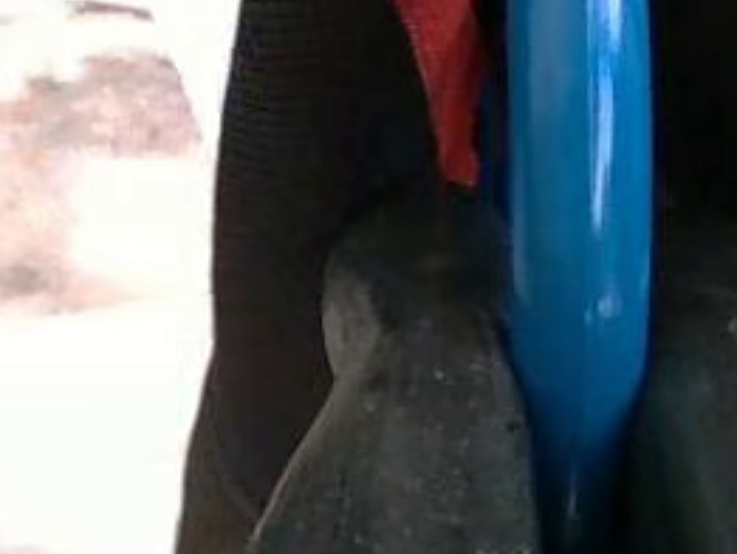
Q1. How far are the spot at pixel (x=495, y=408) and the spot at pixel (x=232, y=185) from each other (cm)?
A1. Best guess: 4.9 centimeters.

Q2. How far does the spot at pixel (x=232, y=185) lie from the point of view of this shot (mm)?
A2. Somewhere near 108 millimeters.

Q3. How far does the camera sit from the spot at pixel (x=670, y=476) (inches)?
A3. 2.5 inches or so.

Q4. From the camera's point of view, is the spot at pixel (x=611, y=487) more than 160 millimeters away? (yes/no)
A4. No.

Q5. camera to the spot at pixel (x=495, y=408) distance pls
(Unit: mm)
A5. Maybe 67 millimeters.

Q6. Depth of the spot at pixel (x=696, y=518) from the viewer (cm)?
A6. Looks like 6.1 centimeters.

